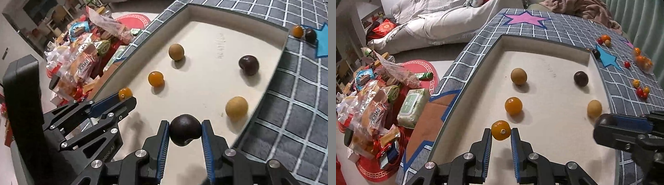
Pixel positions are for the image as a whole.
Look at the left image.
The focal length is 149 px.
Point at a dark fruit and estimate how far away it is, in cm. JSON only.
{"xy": [185, 129], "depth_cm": 11.0}
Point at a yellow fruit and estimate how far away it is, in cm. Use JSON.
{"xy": [236, 109], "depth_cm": 15.3}
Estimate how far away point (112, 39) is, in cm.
64.7
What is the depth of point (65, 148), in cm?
9.2
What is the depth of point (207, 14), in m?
0.27
